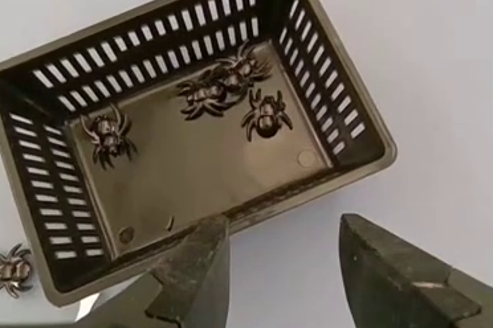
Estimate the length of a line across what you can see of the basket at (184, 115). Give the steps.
Actual span ≈ 15.4 cm
Edges: (13, 192), (343, 50)
Span in pixels = √((343 - 13)² + (192 - 50)²) = 359 px
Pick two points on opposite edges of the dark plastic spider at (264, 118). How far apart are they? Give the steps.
Actual span ≈ 2.7 cm
Edges: (255, 91), (270, 136)
Span in pixels = √((270 - 255)² + (136 - 91)²) = 47 px
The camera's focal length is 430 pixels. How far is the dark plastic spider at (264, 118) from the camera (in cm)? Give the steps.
Depth = focal length · actual span / span in pixels = 430 · 2.7 / 47 = 24.7 cm
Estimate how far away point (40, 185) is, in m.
0.20
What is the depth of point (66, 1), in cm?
26.3
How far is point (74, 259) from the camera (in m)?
0.19
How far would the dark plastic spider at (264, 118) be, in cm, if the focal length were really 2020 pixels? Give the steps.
Depth = focal length · actual span / span in pixels = 2020 · 2.7 / 47 = 116.0 cm
